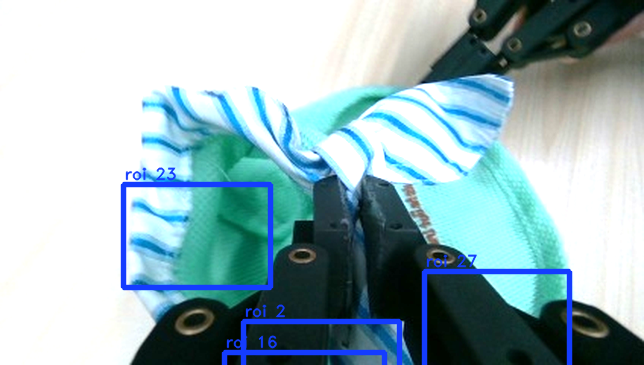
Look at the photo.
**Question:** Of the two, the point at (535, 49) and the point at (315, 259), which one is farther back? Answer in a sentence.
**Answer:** Seen from the camera, of the point at (535, 49) and the point at (315, 259) the further one is the point at (535, 49).

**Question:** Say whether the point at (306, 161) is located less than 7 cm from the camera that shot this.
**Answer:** No

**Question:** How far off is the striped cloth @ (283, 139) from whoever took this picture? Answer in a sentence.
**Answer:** Relative to the camera, the striped cloth @ (283, 139) sits at a depth of 11.0 cm.

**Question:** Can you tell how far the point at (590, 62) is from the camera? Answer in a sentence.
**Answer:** The distance between the camera and the point at (590, 62) comes out to 22.7 cm.

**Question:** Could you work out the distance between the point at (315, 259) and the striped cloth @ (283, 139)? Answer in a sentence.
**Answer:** A string stretched from the point at (315, 259) to the striped cloth @ (283, 139) would measure 5.2 cm.

